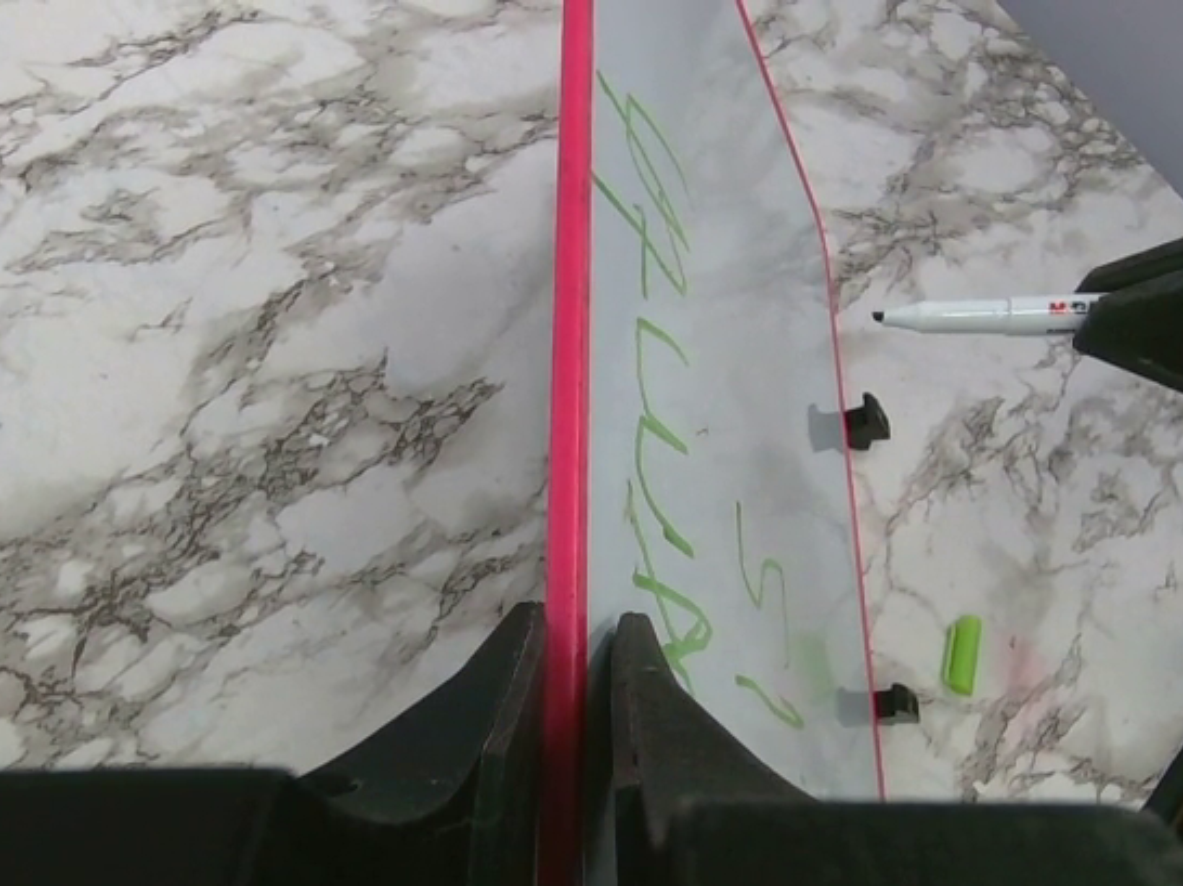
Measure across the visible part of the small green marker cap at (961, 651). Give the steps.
Real size ≈ 4.1 cm
Endpoints: (956, 691), (966, 616)
Apparent size = √((966 − 956)² + (691 − 616)²) = 76 px
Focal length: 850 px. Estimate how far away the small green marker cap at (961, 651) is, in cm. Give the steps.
Depth = focal length × real size / apparent size = 850 × 4.1 / 76 = 45.9 cm
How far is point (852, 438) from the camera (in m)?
0.44
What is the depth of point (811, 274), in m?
0.40
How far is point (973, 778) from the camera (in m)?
0.42
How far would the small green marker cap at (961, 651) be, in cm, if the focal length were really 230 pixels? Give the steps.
Depth = focal length × real size / apparent size = 230 × 4.1 / 76 = 12.4 cm
